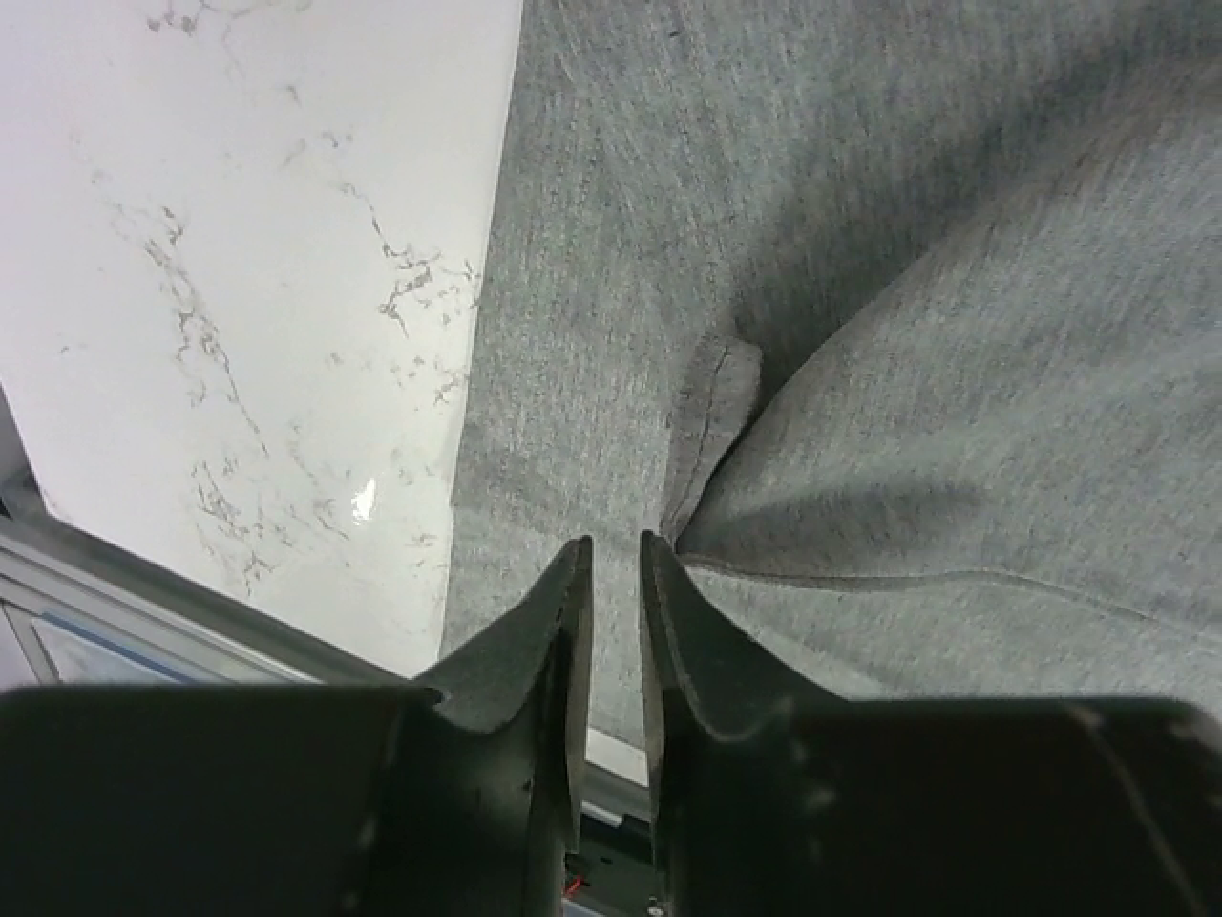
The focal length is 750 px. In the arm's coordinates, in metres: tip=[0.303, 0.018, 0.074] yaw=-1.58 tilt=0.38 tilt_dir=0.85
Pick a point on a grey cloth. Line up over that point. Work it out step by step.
Grey cloth: at (944, 209)
Spot straight below the gripper: (682, 402)
Error right in the picture ≈ 0.053 m
Error up in the picture ≈ 0.054 m
Picture right, in the arm's axes = (cos(yaw), sin(yaw)) = (cos(-1.58), sin(-1.58)) = (-0.009, -1.000)
Picture up, in the arm's axes = (-sin(yaw), cos(yaw)) = (1.000, -0.009)
Move = error right × picture right + error up × picture up = 0.053 × (-0.009, -1.000) + 0.054 × (1.000, -0.009) = (0.054, -0.053) m
Goal = tip + move = (0.303, 0.018) + (0.054, -0.053) = (0.357, -0.035) m
Distance to move = √(0.054² + (-0.053)²) = 0.076 m
Lined up before the move (within 0.02 m)? 0.076 ≥ 0.02, so no
